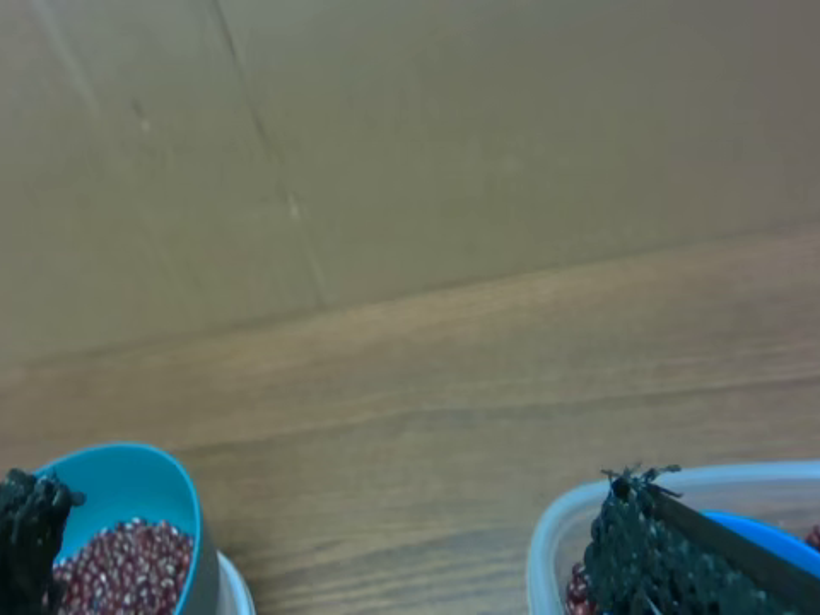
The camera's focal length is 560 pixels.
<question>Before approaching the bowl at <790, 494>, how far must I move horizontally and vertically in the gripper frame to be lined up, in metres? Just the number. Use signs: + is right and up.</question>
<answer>[0.195, -0.101]</answer>
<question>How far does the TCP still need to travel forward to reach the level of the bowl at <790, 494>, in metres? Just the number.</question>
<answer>0.110</answer>
